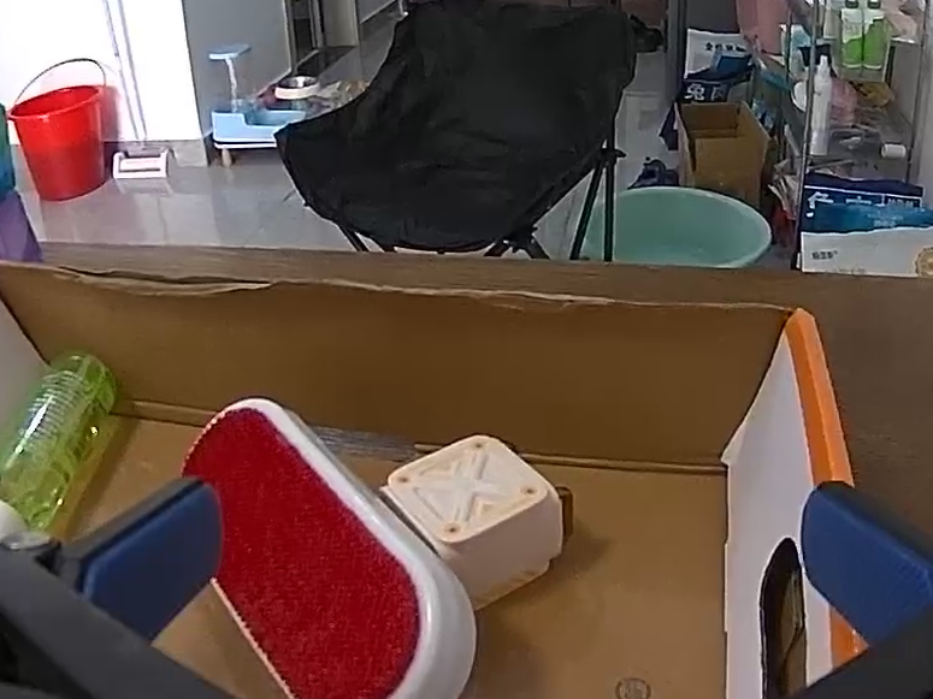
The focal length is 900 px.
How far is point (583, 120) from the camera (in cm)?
147.9
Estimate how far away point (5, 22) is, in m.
2.567
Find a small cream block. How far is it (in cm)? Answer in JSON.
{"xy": [474, 497], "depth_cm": 26.1}
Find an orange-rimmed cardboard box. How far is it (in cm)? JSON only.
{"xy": [675, 605], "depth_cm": 25.9}
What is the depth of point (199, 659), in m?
0.241
